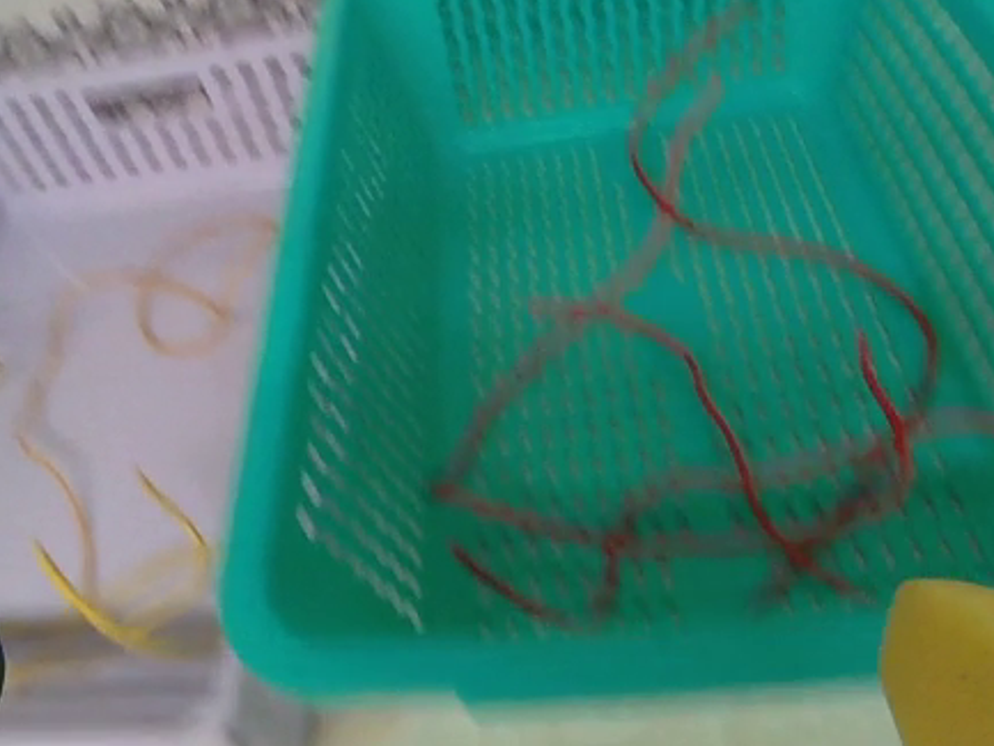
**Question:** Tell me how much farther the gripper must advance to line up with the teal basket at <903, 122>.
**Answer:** 30 centimeters.

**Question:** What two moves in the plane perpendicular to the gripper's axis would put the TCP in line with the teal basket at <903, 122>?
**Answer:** 19 centimeters to the right and 3 centimeters down.

